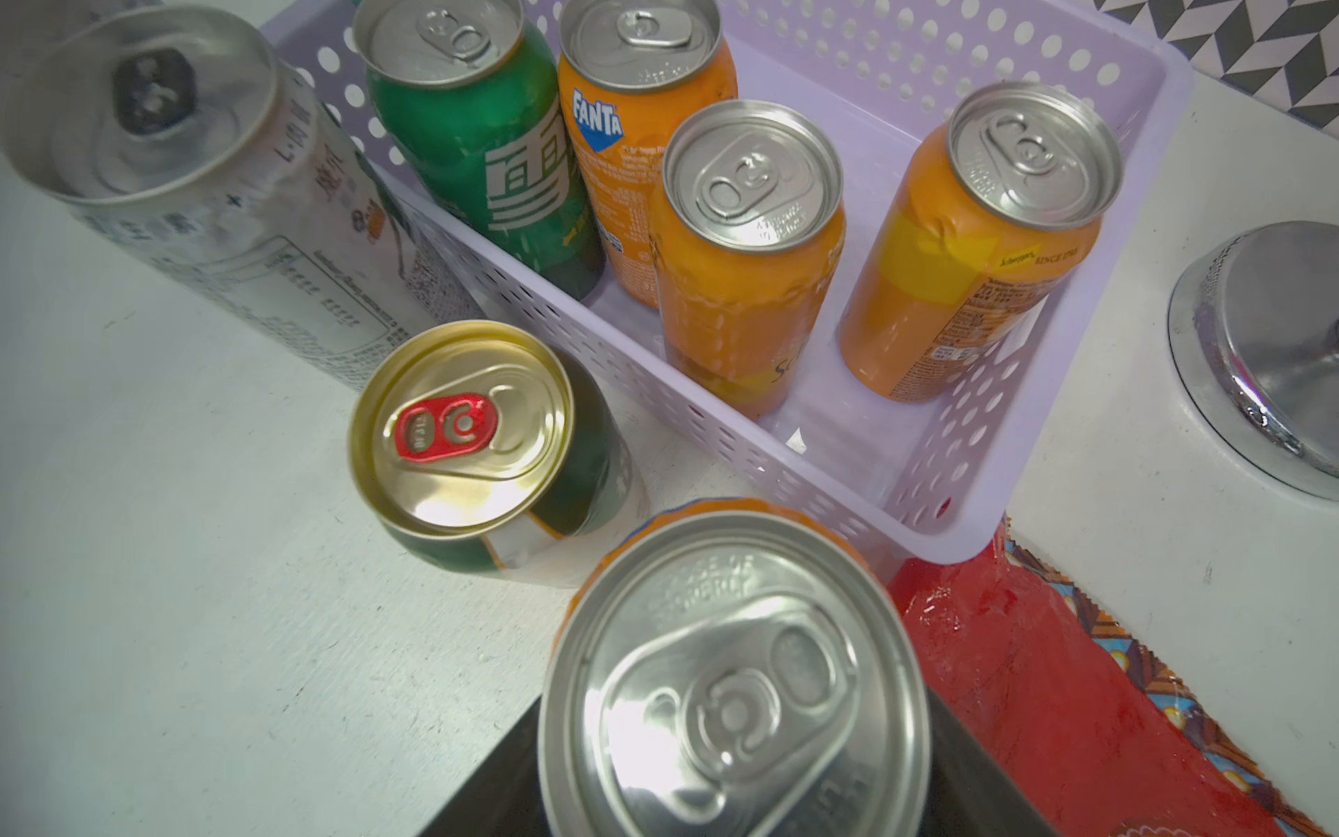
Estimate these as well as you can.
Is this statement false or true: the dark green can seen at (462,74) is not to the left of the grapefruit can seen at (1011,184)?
False.

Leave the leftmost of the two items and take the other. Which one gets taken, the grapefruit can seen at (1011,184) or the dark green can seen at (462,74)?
The grapefruit can.

